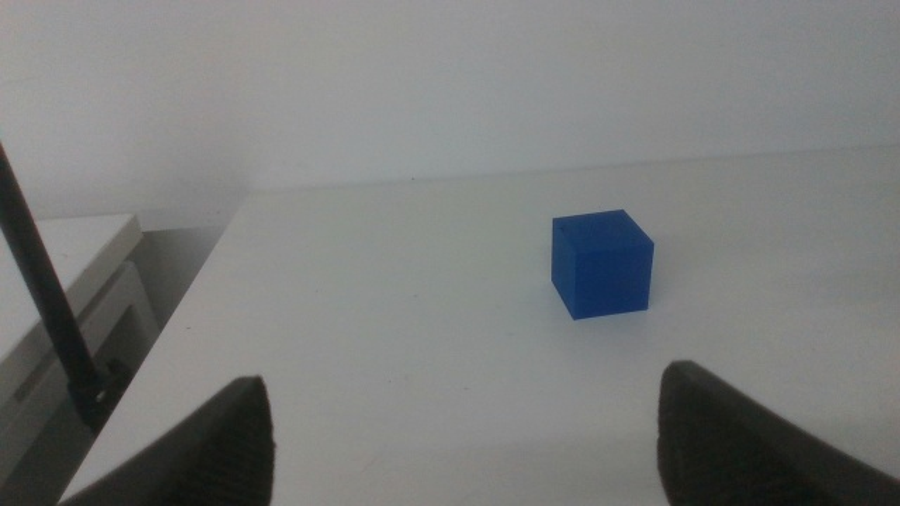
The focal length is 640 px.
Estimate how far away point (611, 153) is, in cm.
62.7
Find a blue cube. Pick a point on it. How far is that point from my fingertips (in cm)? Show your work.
Where the fingertips would meet: pixel (470, 419), depth ≈ 11.9 cm
Blue cube: pixel (601, 243), depth ≈ 39.5 cm
Forward = object depth - fingertip depth = 39.5 - 11.9 = 27.6 cm
Right of the fingertips ≈ 9.0 cm
Down from the fingertips ≈ -3.7 cm
Total distance = √(forward² + right² + down²) = √(27.6² + 9.0² + (-3.7)²) = 29.3 cm
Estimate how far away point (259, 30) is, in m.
0.56
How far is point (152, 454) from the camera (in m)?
0.09
